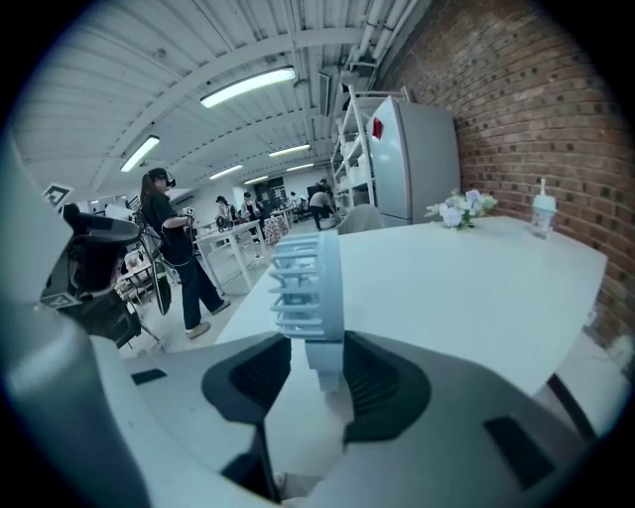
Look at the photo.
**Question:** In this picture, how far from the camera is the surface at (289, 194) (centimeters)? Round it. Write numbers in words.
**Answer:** four hundred sixty-nine centimetres

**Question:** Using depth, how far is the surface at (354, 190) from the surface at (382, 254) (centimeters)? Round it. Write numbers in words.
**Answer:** two hundred eighteen centimetres

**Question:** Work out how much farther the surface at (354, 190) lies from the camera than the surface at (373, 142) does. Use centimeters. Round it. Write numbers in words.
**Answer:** one hundred sixteen centimetres

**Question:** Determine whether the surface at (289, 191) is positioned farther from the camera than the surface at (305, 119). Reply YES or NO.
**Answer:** YES

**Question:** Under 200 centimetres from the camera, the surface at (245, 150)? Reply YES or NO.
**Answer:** NO

